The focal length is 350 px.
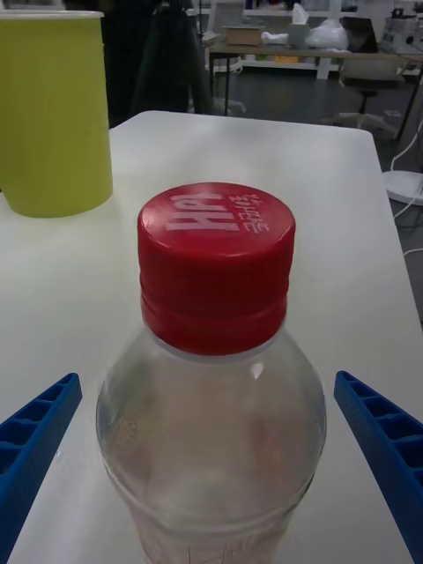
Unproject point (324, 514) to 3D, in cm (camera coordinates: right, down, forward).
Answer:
(7.1, 14.2, 21.1)

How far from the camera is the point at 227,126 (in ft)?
2.808

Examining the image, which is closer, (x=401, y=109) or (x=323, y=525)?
(x=323, y=525)

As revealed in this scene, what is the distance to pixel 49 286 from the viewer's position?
376 mm

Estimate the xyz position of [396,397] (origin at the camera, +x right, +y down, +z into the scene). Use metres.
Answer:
(0.149, 0.091, 0.276)

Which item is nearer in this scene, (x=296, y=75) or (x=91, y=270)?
(x=91, y=270)

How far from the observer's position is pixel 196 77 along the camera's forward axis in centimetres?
135.4

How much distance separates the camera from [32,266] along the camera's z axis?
1.325 ft

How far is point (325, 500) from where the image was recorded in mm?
217

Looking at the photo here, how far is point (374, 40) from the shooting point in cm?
223.9

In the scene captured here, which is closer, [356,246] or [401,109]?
[356,246]

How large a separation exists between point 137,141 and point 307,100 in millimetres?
4375

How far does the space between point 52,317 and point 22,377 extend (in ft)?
0.229

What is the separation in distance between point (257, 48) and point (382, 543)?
9.273 ft

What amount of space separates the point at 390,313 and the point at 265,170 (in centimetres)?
38.3

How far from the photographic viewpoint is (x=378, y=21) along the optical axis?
2756 millimetres

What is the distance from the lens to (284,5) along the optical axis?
390.3 cm
